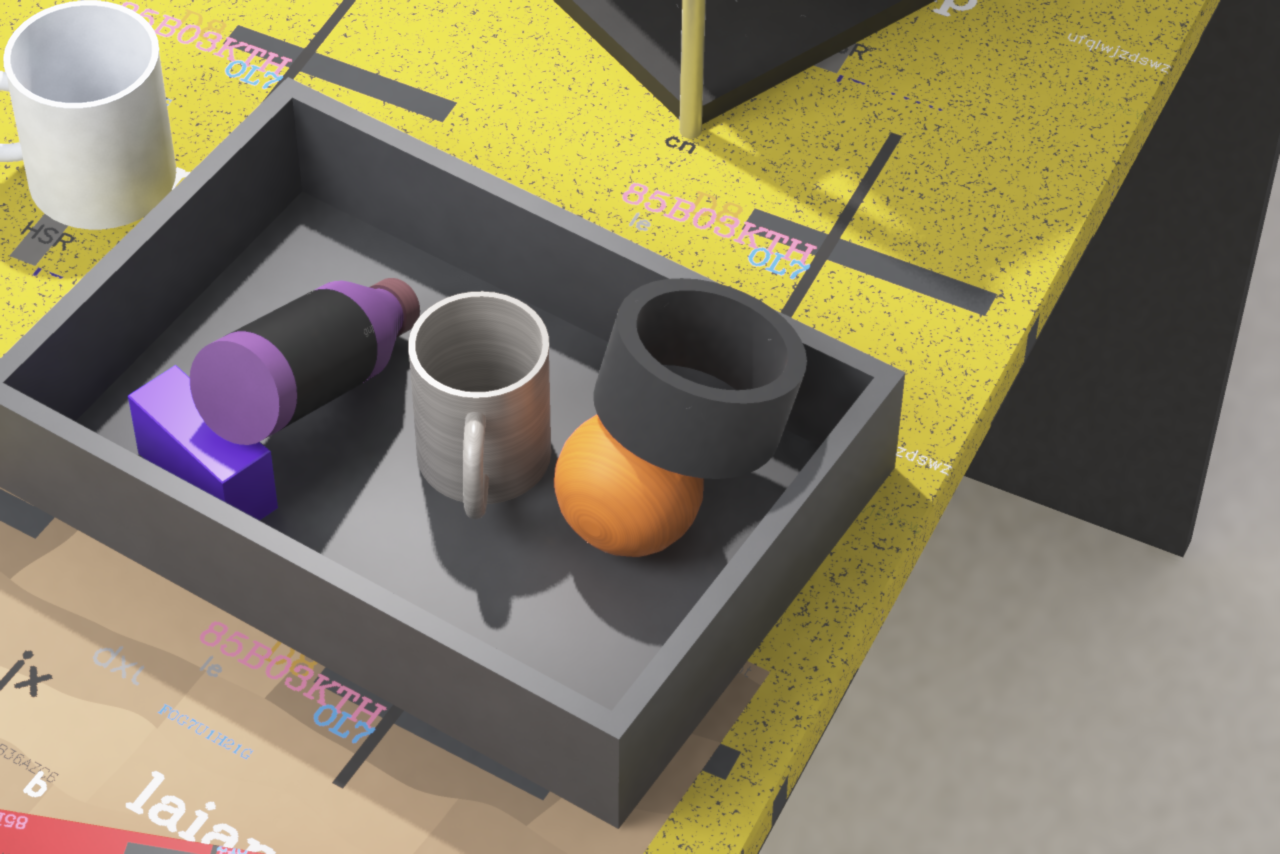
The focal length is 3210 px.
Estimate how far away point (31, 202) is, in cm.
175.9
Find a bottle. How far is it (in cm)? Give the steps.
Position in the image: (299, 357)
Opposite edges: (282, 306), (331, 400)
Size in pixels = sqrt((331 - 282)^2 + (400 - 306)^2) = 106 px
Actual size ≈ 5.3 cm
Distance = focal length * actual size / size in pixels = 3210 * 5.3 / 106 = 160.5 cm
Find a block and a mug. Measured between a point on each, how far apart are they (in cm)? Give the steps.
Block: pixel (199, 447), depth ≈ 158.6 cm
Mug: pixel (481, 427), depth ≈ 156.1 cm
Difference across the image ≈ 14.1 cm
Depth difference = 158.6 - 156.1 = 2.5 cm
Straight-line distance = sqrt(difference across the image^2 + depth difference^2) = sqrt(14.1^2 + 2.5^2) = 14.3 cm
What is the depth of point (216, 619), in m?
1.580
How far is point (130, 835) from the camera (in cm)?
146.0
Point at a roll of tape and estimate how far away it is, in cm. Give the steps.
Position in the image: (688, 410)
Opposite edges: (607, 348), (790, 409)
Size in pixels = sqrt((790 - 607)^2 + (409 - 348)^2) = 193 px
Actual size ≈ 9.3 cm
Distance = focal length * actual size / size in pixels = 3210 * 9.3 / 193 = 154.7 cm
